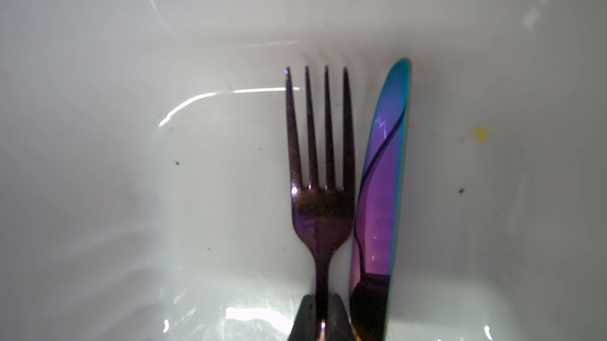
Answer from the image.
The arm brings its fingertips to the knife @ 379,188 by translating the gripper 0.021 meters to the right, 0.048 meters up and 0.005 meters forward.
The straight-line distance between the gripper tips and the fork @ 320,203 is 0.041 meters.
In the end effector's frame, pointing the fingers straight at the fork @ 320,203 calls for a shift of 0.001 meters to the right and 0.040 meters up.
